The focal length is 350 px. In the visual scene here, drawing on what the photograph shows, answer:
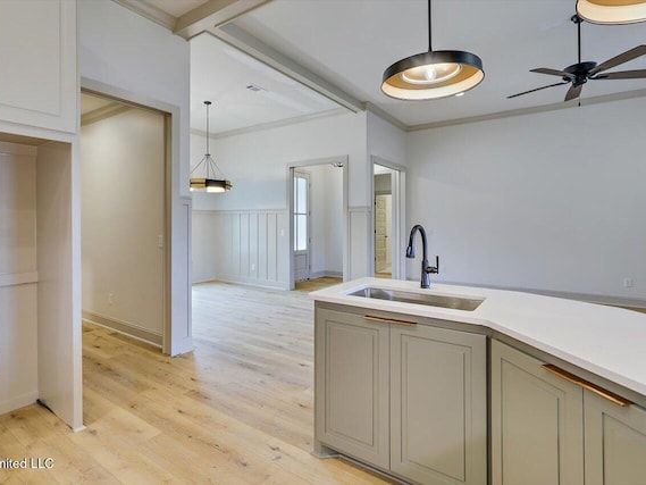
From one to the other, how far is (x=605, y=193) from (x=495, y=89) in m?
2.43

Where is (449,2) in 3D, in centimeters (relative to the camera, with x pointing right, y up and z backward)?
(116, 221, -320)

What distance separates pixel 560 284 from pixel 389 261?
5333 mm

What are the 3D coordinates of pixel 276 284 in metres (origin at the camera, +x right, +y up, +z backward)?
(-0.94, -0.85, -6.95)

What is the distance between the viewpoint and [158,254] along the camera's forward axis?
139 inches

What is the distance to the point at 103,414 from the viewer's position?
2.34m

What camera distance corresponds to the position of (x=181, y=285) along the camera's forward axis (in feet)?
11.4

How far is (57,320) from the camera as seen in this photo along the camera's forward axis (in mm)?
2268

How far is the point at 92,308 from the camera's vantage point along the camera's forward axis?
4.36 m

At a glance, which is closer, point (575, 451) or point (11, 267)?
point (575, 451)

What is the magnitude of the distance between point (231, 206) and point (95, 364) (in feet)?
16.0

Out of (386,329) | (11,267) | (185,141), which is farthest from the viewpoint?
(185,141)

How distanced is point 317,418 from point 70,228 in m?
1.86

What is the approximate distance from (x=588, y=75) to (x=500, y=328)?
11.0 ft

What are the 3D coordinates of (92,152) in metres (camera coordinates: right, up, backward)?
(-2.89, 1.13, -4.29)

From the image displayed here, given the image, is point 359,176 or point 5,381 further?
point 359,176

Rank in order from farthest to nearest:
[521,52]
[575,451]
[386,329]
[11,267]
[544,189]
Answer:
1. [544,189]
2. [521,52]
3. [11,267]
4. [386,329]
5. [575,451]

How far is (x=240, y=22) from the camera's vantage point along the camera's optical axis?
3468 mm

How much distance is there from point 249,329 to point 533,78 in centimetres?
517

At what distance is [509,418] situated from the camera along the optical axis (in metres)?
1.34

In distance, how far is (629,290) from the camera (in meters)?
5.33

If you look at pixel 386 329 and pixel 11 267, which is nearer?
pixel 386 329

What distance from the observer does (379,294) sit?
2.20m
